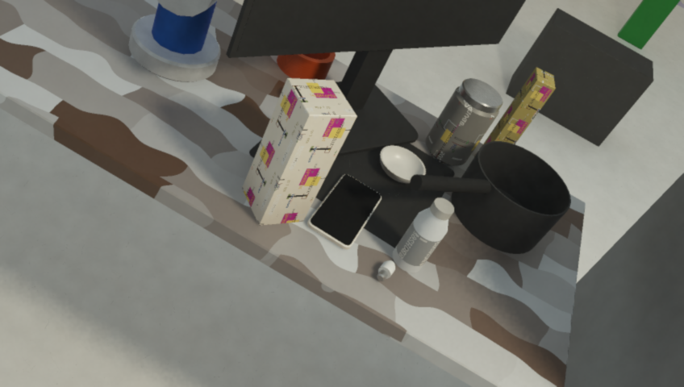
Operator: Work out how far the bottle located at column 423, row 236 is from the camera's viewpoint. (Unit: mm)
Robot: 945 mm.
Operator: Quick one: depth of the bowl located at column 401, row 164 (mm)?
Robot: 1164 mm.
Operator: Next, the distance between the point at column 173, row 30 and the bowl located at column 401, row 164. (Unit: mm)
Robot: 425 mm.
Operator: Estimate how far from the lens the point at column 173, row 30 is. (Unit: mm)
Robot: 1065 mm.
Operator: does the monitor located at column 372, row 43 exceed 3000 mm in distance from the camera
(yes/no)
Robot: No.
